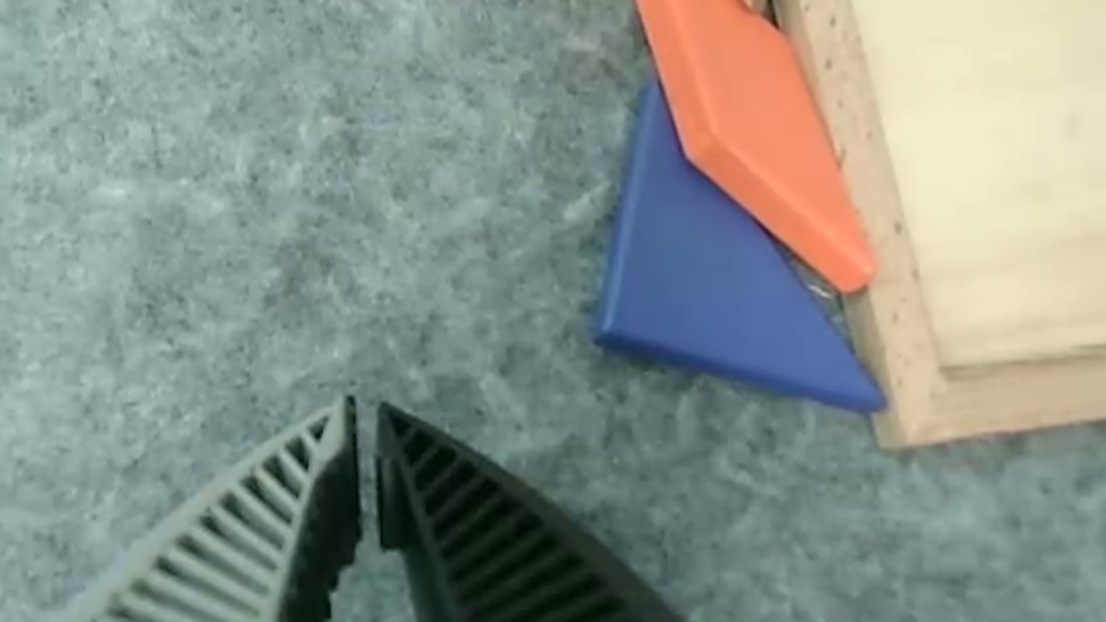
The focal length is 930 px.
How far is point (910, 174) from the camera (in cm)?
16.1
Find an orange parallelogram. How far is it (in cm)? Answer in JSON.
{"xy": [736, 86], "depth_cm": 15.1}
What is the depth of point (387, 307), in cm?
15.3
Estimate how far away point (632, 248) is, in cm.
14.8
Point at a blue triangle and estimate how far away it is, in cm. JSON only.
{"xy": [704, 295], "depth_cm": 14.8}
